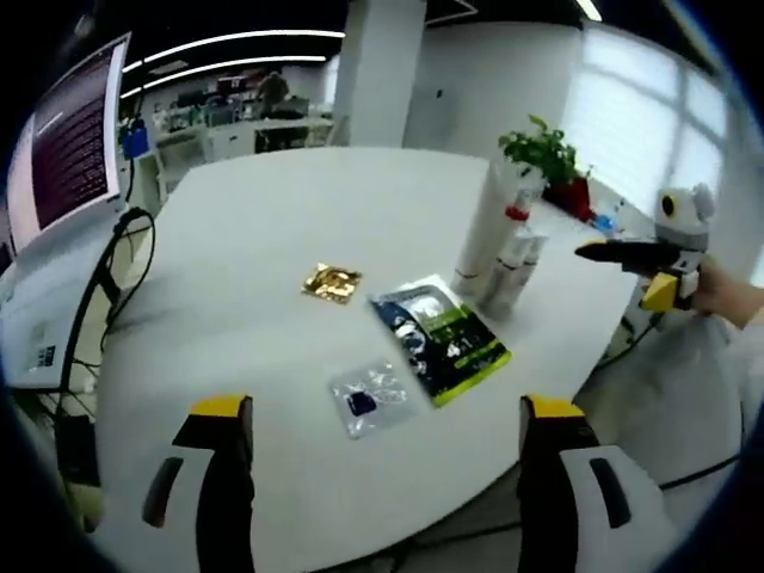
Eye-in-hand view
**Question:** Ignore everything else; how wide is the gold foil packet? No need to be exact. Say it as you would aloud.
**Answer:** Seven centimetres.

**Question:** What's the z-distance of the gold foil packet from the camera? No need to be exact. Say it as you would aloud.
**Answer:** Thirty-three centimetres.

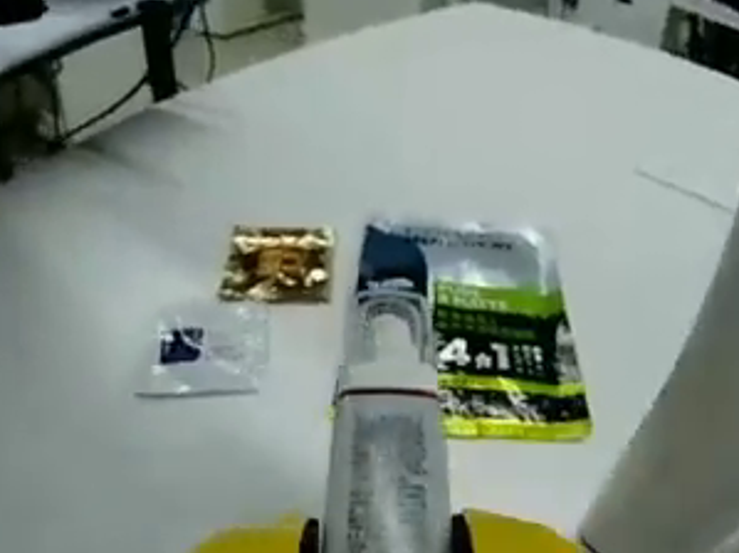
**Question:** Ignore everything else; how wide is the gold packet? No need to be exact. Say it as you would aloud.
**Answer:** Six centimetres.

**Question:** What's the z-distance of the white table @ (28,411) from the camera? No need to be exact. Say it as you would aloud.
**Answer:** Twenty-one centimetres.

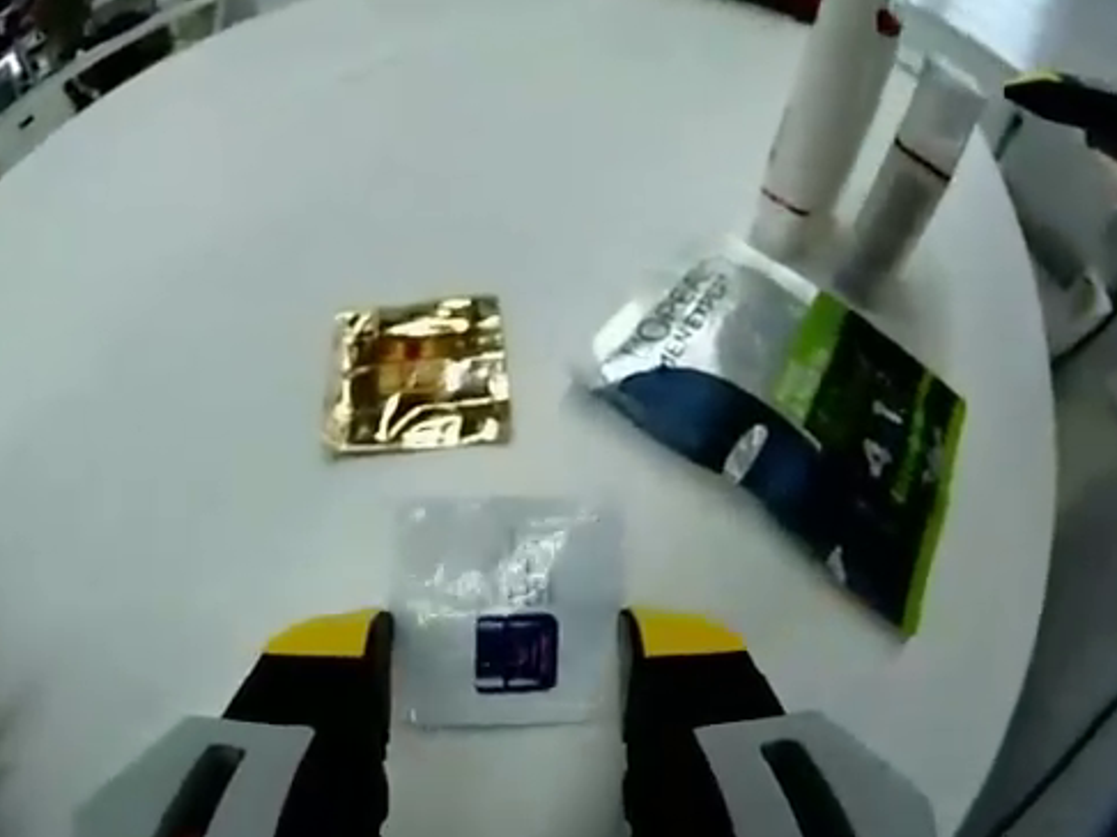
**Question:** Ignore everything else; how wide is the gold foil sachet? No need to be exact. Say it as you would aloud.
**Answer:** Six centimetres.

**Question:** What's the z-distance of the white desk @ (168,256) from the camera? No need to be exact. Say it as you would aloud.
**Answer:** Twenty-two centimetres.

